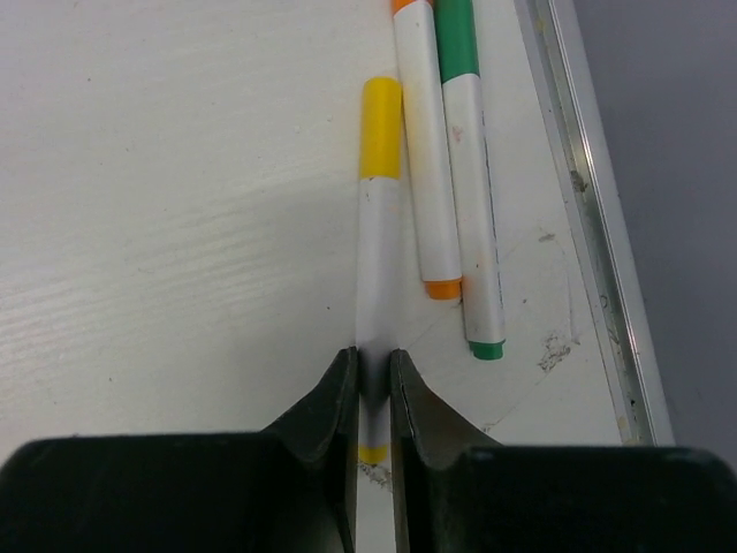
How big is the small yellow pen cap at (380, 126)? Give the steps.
Actual span ≈ 3.1 cm
Endpoints: (379, 176), (382, 78)
Span in pixels = √((382 - 379)² + (176 - 78)²) = 98 px
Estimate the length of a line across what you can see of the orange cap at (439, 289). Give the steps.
Actual span ≈ 1.1 cm
Endpoints: (428, 291), (460, 288)
Span in pixels = √((460 - 428)² + (291 - 288)²) = 32 px
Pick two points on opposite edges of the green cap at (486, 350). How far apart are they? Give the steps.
Actual span ≈ 1.0 cm
Endpoints: (472, 351), (502, 350)
Span in pixels = √((502 - 472)² + (351 - 350)²) = 30 px
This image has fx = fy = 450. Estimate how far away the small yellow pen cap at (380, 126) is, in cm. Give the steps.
Distance from the camera = focal length · actual span / span in pixels = 450 · 3.1 / 98 = 14.2 cm
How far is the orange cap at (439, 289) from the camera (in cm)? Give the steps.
Distance from the camera = focal length · actual span / span in pixels = 450 · 1.1 / 32 = 15.5 cm
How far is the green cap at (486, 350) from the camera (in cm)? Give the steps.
Distance from the camera = focal length · actual span / span in pixels = 450 · 1.0 / 30 = 15.0 cm
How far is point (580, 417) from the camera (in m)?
0.172
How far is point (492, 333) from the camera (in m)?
0.152
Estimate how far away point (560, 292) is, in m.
0.165
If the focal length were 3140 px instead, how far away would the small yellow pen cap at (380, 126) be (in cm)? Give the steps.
Distance from the camera = focal length · actual span / span in pixels = 3140 · 3.1 / 98 = 99.3 cm
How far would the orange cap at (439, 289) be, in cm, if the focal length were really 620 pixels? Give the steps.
Distance from the camera = focal length · actual span / span in pixels = 620 · 1.1 / 32 = 21.3 cm
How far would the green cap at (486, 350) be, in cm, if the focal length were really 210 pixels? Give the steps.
Distance from the camera = focal length · actual span / span in pixels = 210 · 1.0 / 30 = 7.0 cm
